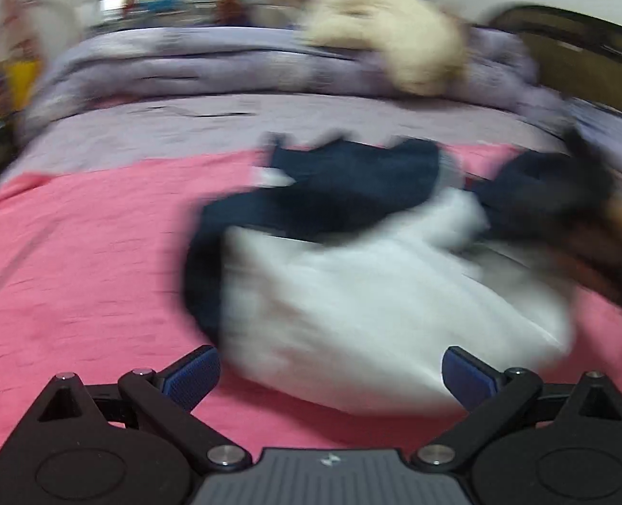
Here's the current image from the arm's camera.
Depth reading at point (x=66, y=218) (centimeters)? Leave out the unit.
42.5
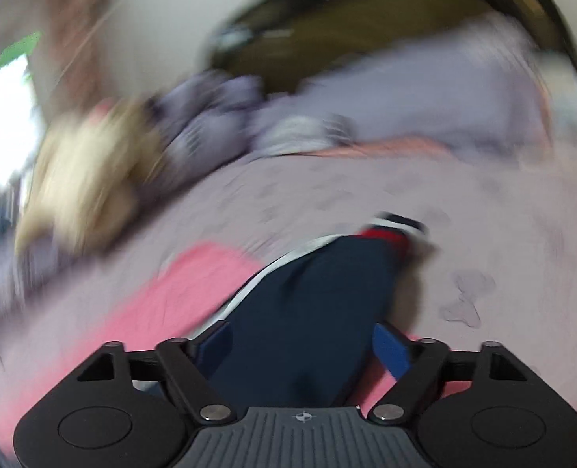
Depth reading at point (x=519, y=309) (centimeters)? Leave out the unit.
16.2
